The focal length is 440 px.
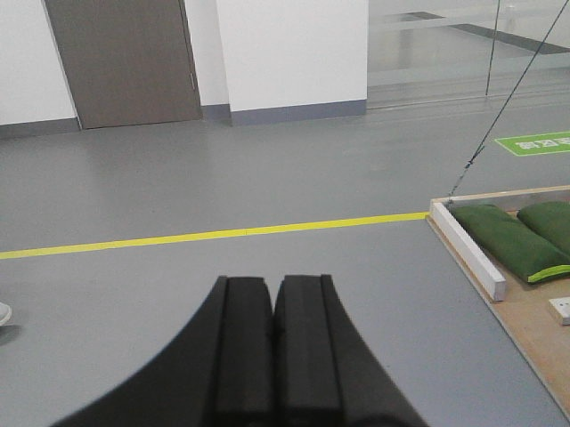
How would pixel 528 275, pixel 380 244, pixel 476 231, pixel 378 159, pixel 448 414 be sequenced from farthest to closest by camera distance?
pixel 378 159, pixel 380 244, pixel 476 231, pixel 528 275, pixel 448 414

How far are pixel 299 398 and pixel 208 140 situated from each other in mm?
2823

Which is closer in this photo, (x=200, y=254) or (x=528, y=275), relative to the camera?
(x=528, y=275)

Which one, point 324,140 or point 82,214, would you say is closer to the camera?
point 82,214

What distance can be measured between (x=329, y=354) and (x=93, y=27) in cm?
331.4

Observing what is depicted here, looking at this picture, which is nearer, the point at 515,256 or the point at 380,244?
the point at 515,256

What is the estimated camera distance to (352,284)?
1464mm

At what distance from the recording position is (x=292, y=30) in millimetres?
2789

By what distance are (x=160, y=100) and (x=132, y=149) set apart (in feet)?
1.85

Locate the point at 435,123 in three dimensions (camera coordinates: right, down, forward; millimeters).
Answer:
(1013, -434, 2752)

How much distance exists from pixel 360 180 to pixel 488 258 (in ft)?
2.56

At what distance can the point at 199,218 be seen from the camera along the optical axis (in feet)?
6.42

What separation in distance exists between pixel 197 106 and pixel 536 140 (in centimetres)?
217.1

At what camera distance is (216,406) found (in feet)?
0.27

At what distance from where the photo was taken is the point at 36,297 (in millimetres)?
1558

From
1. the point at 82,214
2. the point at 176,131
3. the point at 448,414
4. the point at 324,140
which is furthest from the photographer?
the point at 176,131

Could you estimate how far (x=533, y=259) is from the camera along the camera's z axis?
1.35m

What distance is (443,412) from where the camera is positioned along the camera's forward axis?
3.385 ft

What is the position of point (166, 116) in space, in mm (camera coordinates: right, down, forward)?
(-787, -565, 3248)

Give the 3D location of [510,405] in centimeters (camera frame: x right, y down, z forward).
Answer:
(55.5, 49.8, 103.2)

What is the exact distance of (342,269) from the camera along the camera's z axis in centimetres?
153.8

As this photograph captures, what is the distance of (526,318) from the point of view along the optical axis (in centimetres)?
124.6

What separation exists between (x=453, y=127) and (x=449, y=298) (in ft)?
5.19
